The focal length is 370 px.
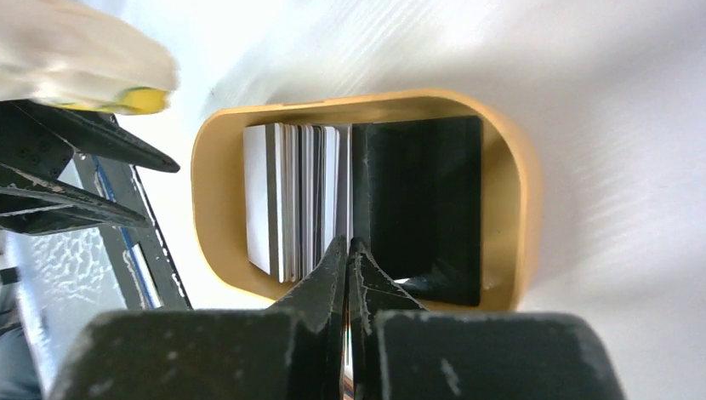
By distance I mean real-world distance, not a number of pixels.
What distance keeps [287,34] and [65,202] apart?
0.502ft

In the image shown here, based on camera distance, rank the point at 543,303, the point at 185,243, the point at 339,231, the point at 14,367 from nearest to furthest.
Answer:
the point at 543,303, the point at 339,231, the point at 185,243, the point at 14,367

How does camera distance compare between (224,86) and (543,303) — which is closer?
(543,303)

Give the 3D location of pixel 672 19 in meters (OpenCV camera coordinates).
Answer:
(0.107, -0.060, 0.123)

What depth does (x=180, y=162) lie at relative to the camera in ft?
1.01

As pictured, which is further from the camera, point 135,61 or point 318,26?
point 318,26

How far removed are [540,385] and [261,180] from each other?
0.20 m

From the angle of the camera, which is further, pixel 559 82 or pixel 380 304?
pixel 559 82

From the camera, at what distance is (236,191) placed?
23.9cm

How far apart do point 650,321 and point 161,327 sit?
6.58 inches

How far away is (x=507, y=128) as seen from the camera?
11.9 centimetres

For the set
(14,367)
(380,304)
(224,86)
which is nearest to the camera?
(380,304)

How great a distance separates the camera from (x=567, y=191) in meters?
0.15

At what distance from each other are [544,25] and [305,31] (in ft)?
0.42

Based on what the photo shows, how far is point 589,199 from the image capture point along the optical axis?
5.59 inches

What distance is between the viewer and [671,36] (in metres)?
0.12

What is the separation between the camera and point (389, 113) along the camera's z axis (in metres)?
0.17

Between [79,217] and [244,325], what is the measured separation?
0.743ft

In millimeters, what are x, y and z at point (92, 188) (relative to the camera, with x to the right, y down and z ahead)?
(-292, -13, 408)

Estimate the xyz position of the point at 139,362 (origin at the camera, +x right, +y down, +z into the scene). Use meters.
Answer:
(-0.018, 0.014, 0.031)

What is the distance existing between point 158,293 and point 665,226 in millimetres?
386

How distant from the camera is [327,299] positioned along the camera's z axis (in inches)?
3.28

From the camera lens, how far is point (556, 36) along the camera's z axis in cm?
14.2
